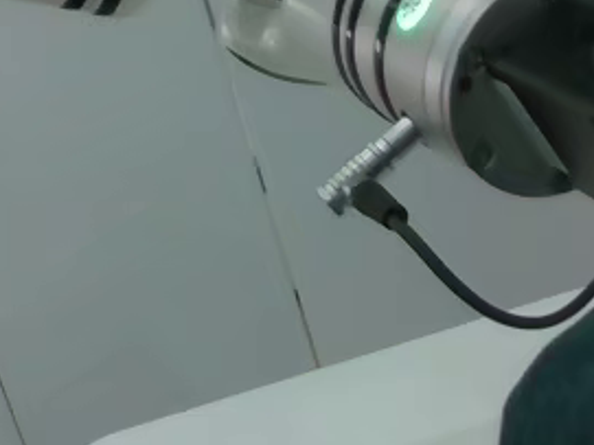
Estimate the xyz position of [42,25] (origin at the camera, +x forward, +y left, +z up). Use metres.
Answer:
(1.402, 0.268, 0.208)

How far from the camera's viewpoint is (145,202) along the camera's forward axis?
145.3 centimetres

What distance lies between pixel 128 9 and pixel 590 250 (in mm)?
1064

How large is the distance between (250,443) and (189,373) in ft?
2.72

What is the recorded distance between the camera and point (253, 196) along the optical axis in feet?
4.75

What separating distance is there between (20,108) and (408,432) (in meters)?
0.88

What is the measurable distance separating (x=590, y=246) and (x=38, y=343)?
623mm

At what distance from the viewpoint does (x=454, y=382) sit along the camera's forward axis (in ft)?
2.33

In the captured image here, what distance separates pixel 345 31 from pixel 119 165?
3.523ft

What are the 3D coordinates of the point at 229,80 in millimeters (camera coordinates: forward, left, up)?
(1414, 72, 151)

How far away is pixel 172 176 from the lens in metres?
1.44

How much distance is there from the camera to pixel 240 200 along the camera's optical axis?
144.9 cm

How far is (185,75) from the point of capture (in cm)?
141.3

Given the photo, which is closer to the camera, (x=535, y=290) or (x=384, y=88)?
(x=384, y=88)

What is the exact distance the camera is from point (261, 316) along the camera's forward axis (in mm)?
1491

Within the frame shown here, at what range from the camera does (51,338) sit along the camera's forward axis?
4.940 feet

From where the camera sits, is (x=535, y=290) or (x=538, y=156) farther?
(x=535, y=290)

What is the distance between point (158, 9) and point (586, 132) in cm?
113.6

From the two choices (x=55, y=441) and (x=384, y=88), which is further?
(x=55, y=441)

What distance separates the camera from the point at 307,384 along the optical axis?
766 mm

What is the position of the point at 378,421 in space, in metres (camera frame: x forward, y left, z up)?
(0.683, -0.042, -0.103)
